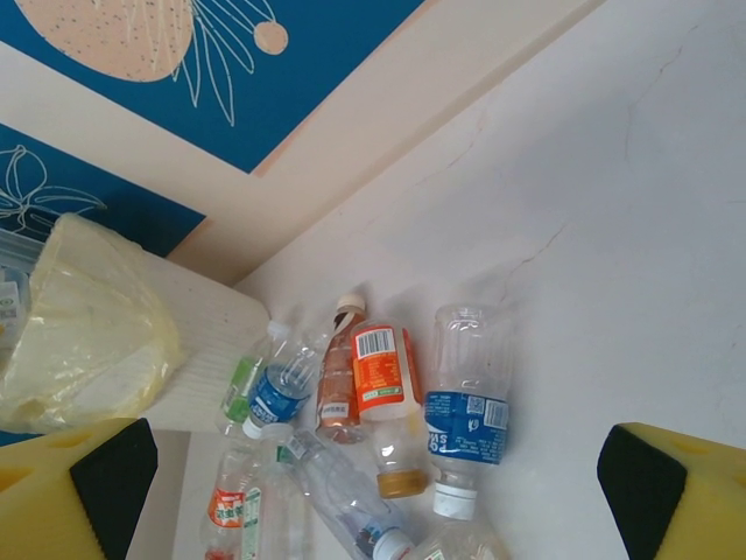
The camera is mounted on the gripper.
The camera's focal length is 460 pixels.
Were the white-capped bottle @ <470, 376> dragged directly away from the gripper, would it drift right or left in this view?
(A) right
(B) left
A
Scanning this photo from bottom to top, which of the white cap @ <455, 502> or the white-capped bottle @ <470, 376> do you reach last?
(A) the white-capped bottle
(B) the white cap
A
